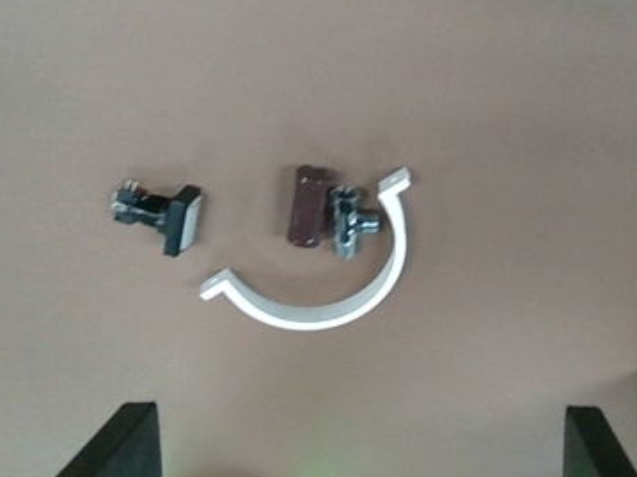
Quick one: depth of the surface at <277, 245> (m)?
Close to 0.588 m.
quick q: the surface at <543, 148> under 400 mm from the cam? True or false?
false
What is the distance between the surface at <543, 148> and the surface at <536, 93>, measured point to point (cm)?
4.8 cm or so.
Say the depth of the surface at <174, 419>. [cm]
About 67.9 cm from the camera.
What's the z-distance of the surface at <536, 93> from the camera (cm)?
Somewhere near 51.6 cm.
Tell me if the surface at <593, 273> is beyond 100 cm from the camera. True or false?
false
